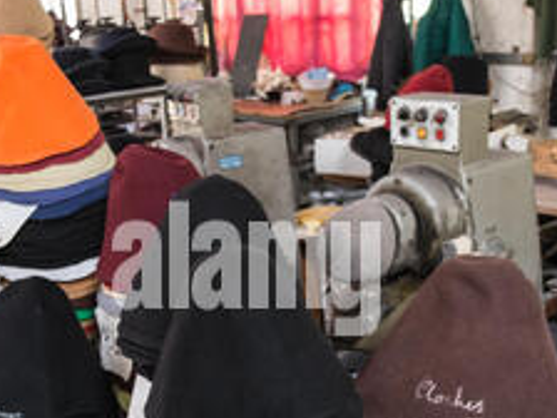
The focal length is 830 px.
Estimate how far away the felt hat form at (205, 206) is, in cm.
114.2
